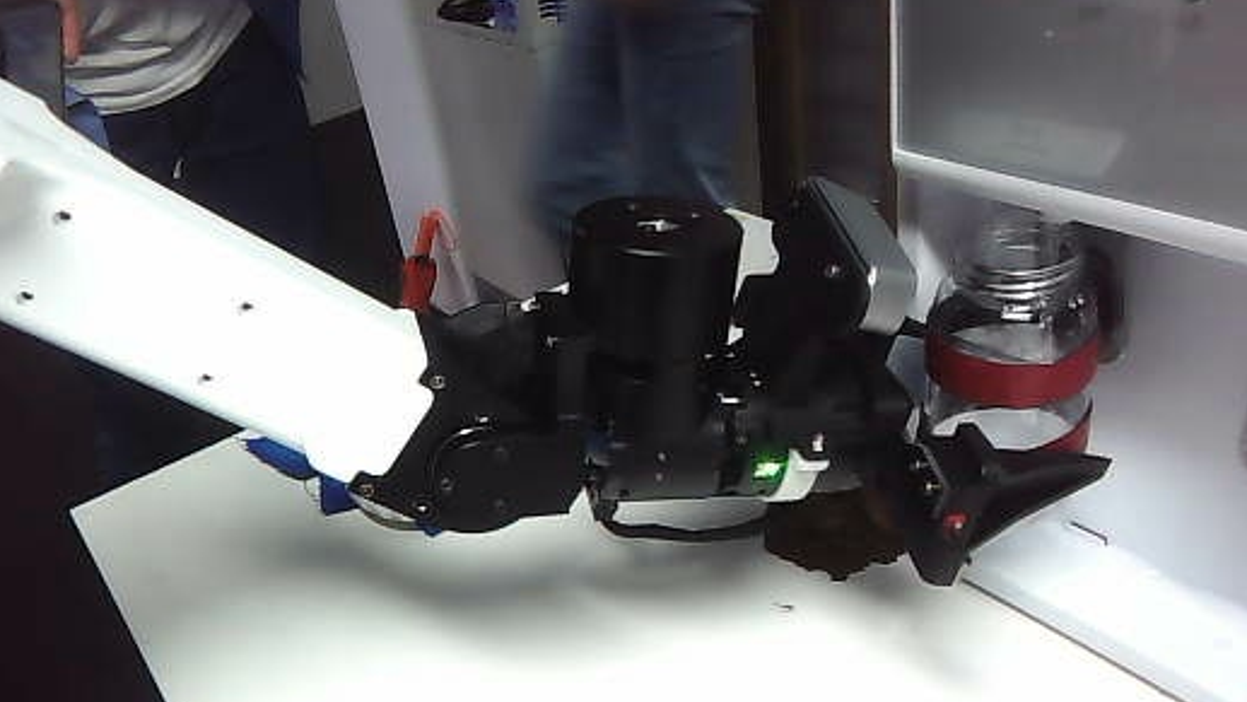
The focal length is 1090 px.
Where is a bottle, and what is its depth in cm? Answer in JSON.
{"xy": [1014, 343], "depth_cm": 42.6}
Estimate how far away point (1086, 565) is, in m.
0.523
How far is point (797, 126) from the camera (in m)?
2.317
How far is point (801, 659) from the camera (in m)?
0.533
